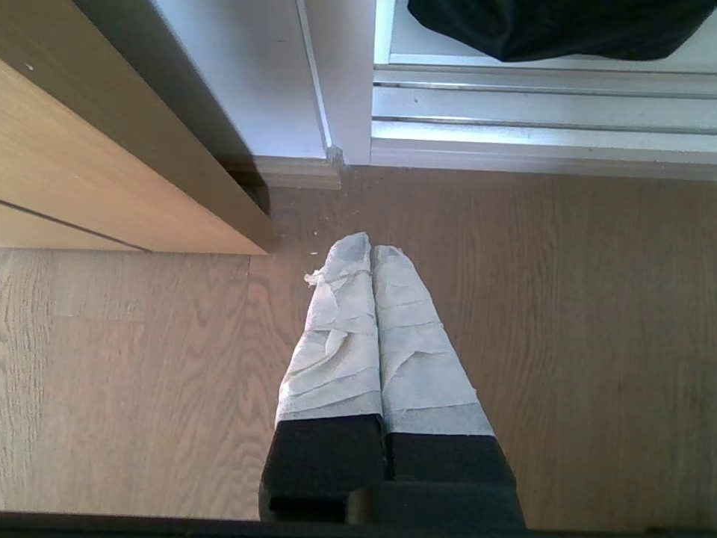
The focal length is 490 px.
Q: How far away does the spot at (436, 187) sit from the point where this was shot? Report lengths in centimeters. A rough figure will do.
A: 66 cm
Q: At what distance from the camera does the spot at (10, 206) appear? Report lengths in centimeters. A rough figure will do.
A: 35 cm
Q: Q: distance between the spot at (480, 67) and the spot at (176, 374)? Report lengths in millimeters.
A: 543 mm
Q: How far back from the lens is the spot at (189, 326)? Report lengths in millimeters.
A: 628 mm
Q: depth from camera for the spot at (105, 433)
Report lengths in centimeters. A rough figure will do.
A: 61 cm
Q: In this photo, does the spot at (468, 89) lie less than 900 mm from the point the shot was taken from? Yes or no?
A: yes
